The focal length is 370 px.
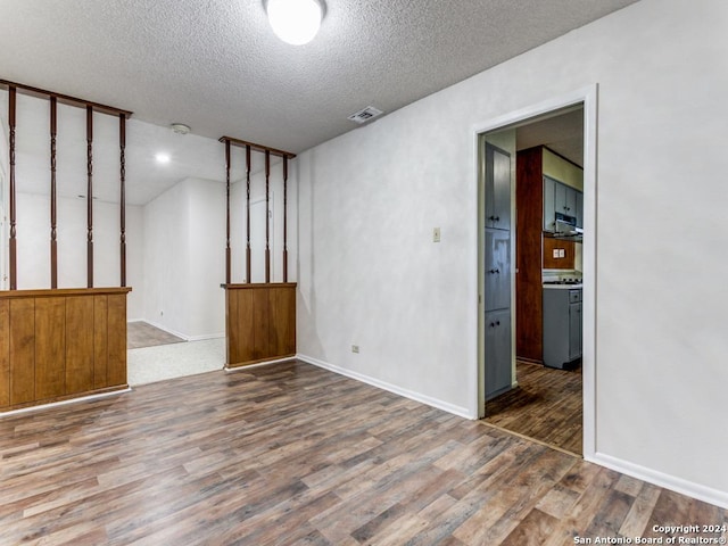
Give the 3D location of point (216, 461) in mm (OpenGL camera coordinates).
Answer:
(-876, -1120, -2176)

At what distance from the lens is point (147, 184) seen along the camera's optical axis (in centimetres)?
643

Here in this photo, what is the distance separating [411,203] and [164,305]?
5946 millimetres

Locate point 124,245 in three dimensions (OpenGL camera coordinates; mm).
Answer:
(-2285, 266, -3490)

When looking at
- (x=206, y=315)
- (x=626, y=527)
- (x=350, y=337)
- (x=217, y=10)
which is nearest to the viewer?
(x=626, y=527)

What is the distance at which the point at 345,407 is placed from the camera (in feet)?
9.91

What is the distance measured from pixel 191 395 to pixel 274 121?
2.73 meters

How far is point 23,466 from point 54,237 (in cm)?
188

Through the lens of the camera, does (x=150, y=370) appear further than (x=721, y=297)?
Yes

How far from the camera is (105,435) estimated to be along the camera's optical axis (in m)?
2.52

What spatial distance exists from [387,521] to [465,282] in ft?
5.68

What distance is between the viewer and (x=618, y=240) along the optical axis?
6.82 feet

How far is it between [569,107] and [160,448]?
11.1 feet

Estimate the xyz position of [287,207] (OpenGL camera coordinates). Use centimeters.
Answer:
(-105, 89, -500)

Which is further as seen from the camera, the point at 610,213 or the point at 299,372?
the point at 299,372

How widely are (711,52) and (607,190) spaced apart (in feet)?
2.43

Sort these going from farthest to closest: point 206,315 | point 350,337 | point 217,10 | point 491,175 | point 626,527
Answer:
1. point 206,315
2. point 350,337
3. point 491,175
4. point 217,10
5. point 626,527

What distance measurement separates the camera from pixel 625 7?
2035 millimetres

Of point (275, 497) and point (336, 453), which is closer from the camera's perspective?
point (275, 497)

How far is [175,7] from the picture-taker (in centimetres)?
207

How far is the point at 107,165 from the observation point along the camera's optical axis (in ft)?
17.5

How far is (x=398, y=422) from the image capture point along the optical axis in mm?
2730

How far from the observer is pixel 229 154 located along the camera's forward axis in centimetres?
417
